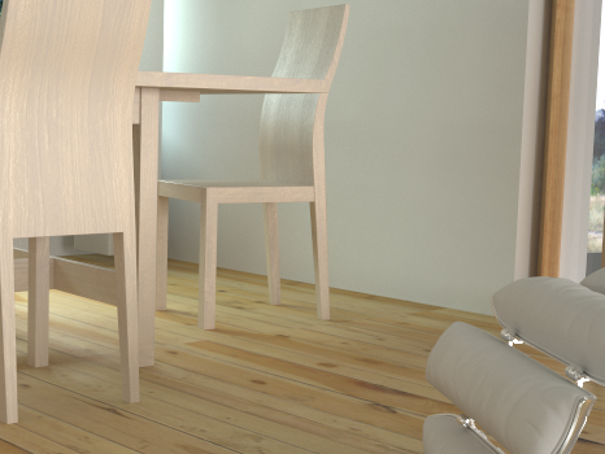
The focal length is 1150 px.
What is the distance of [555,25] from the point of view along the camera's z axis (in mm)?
3858

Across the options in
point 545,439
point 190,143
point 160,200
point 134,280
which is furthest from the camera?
point 190,143

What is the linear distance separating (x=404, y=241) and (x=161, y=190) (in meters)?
0.98

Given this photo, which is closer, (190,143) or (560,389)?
(560,389)

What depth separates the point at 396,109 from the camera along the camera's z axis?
4262 mm

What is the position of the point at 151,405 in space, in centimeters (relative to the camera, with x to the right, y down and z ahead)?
(-34, 40, 257)

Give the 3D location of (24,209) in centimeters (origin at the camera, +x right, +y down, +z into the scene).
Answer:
(-58, -4, 238)

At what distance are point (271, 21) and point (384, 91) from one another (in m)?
0.69

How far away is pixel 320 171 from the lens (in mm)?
3708

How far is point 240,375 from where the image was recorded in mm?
2910

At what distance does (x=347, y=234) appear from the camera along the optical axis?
14.7 feet

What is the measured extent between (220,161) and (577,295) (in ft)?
10.8

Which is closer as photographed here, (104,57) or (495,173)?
(104,57)

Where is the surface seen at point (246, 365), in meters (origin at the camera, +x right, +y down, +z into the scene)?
(-0.15, 0.37, 3.04)

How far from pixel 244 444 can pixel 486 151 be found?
197cm

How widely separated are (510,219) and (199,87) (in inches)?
57.7

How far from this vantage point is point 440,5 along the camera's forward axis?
4.10 meters

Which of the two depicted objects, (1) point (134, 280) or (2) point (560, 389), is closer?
(2) point (560, 389)

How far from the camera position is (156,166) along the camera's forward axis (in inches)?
115

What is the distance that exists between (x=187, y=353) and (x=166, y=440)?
0.87 metres

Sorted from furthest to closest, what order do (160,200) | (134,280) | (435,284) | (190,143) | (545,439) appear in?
(190,143) → (435,284) → (160,200) → (134,280) → (545,439)

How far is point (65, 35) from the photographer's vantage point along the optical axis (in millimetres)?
2383

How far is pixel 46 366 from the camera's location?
2.91 m
